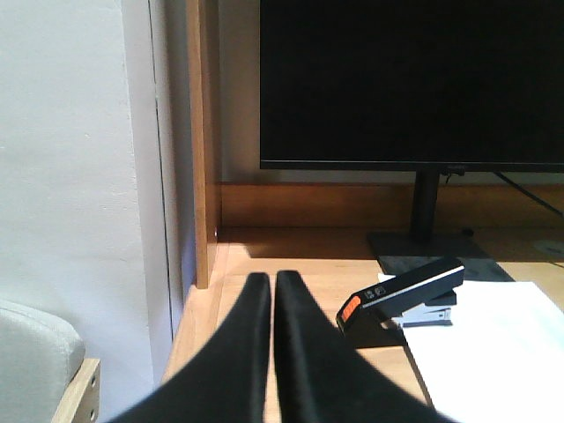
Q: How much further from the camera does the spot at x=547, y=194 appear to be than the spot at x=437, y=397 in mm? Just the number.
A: 402
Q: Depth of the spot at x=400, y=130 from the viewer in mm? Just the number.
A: 592
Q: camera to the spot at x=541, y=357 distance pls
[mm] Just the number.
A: 441
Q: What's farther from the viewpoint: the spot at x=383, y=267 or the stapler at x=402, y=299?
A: spot at x=383, y=267
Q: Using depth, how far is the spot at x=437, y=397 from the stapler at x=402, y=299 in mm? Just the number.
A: 104
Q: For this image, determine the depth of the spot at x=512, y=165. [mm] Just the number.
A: 606
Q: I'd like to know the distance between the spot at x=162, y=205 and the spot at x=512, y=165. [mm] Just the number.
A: 496
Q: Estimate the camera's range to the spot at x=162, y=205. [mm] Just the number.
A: 638
